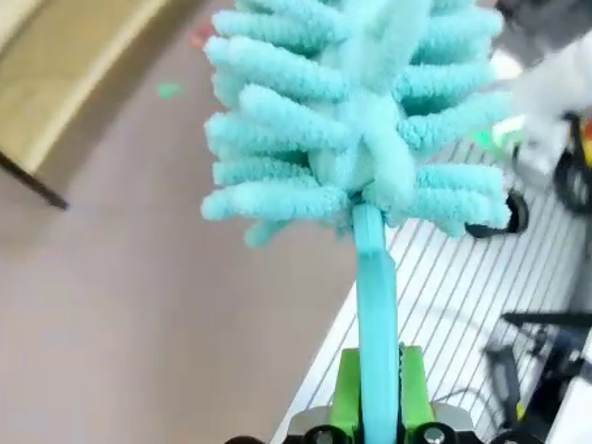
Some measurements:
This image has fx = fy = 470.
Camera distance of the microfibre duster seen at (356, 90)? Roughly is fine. The image puts the microfibre duster seen at (356, 90) at a depth of 11 cm.
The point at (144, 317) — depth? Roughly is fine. The estimated depth of the point at (144, 317) from the camera is 56 cm.
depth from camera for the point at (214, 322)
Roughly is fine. The point at (214, 322) is at a depth of 58 cm.
